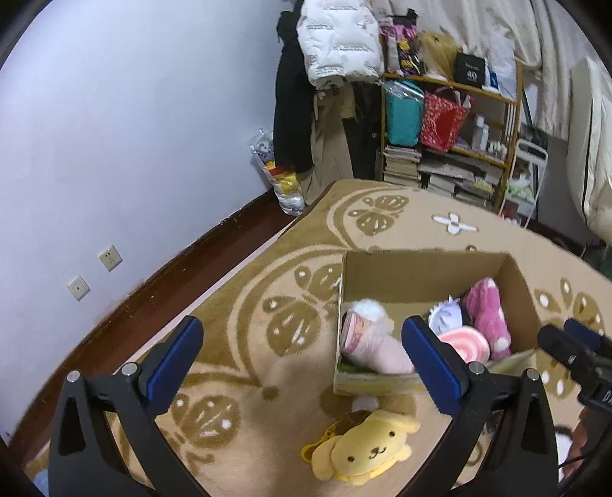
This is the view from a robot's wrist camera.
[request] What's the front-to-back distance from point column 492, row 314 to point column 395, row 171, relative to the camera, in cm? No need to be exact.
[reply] about 91 centimeters
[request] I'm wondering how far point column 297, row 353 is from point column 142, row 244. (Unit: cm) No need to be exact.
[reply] about 92 centimeters
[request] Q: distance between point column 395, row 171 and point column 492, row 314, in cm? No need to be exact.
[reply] about 107 centimeters
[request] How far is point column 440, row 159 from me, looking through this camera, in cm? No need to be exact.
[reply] about 101 centimeters
